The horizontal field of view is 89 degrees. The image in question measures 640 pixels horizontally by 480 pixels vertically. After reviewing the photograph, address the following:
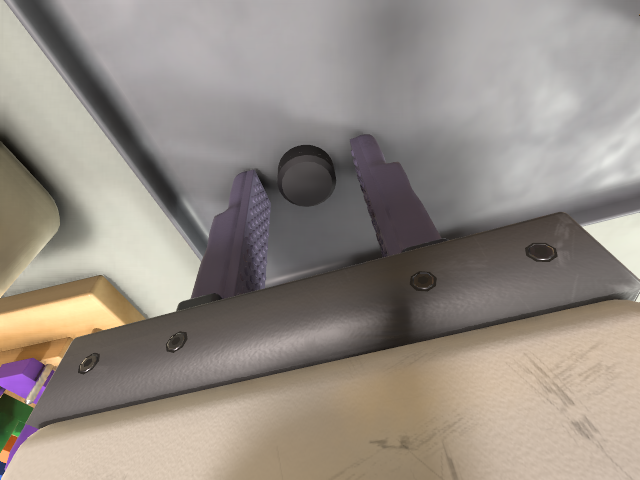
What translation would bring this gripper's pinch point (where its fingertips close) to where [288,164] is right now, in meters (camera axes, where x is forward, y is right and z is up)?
(-0.013, -0.008, 0.001)

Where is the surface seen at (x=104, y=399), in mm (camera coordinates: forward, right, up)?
(61, -41, -30)

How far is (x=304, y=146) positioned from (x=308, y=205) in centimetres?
2.6

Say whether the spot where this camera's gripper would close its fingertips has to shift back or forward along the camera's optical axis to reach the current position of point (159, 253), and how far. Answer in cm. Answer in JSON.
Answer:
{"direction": "forward", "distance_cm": 3.2}

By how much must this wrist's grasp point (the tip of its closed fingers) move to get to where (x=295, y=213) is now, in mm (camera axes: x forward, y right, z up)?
(17, -7, -17)

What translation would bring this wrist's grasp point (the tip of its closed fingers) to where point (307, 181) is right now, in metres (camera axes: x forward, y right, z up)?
(-0.008, 0.000, -0.005)

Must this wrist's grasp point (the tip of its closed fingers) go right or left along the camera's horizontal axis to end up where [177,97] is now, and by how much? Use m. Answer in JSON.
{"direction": "left", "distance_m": 0.050}

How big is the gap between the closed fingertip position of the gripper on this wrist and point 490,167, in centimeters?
8.8

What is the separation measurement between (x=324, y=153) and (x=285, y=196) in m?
0.026

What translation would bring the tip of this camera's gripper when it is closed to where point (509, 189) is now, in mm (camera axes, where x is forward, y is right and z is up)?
(17, 103, -5)

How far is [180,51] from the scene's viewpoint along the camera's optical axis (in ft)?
0.383

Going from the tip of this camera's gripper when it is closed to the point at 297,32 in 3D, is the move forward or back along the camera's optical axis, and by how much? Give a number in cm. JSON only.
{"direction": "back", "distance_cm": 3.4}

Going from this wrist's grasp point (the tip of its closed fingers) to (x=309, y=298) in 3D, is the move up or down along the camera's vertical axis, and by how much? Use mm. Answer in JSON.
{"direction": "down", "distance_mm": 42}

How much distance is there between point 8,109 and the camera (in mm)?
128

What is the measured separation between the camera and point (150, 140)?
0.136m

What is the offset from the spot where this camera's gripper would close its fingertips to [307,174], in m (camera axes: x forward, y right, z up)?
(-0.011, 0.000, -0.003)

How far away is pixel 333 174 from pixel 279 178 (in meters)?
0.023

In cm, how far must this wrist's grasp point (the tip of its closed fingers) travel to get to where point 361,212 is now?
3.7

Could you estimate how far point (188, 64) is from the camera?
11.9 centimetres

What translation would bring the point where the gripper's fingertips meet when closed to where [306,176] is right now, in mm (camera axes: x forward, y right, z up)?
(-10, 0, -4)
